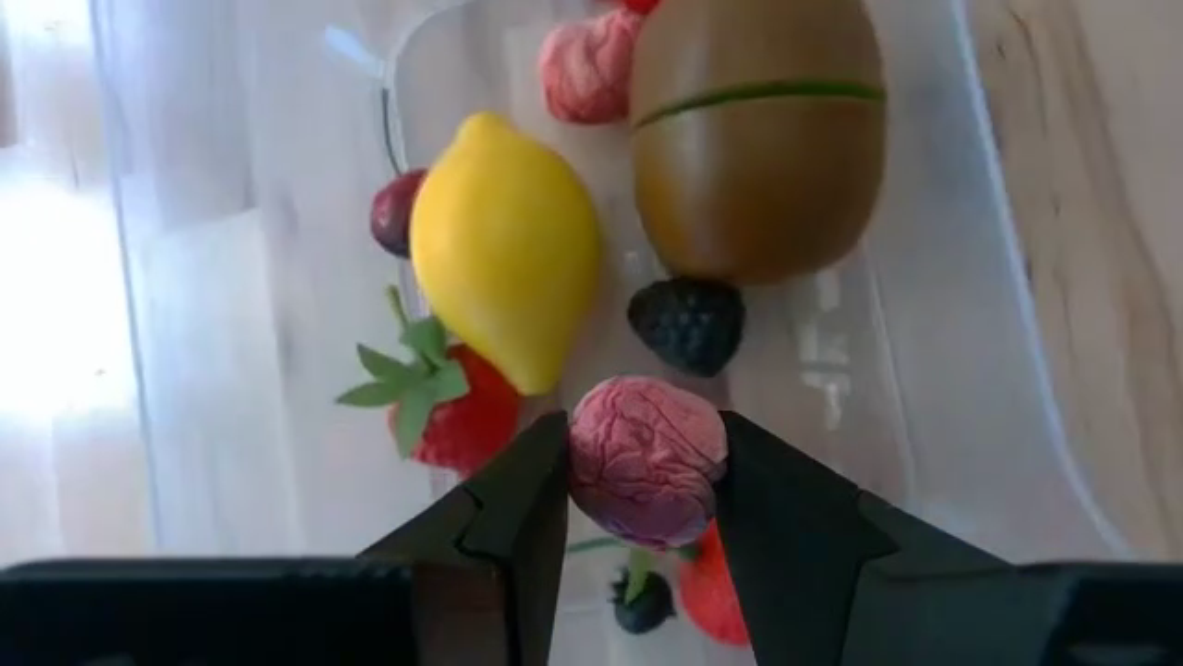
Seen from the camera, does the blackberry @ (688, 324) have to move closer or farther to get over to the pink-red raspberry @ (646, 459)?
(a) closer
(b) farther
a
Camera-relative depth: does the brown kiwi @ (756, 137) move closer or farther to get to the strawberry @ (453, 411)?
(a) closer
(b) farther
b
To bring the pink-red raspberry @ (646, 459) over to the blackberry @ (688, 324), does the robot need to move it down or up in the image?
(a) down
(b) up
b
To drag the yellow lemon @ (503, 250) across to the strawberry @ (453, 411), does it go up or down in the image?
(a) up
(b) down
b
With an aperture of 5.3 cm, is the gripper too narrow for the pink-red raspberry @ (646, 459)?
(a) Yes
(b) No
b
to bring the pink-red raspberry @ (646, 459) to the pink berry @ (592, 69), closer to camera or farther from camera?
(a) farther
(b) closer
a
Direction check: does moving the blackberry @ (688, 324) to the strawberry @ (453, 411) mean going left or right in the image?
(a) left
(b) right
a
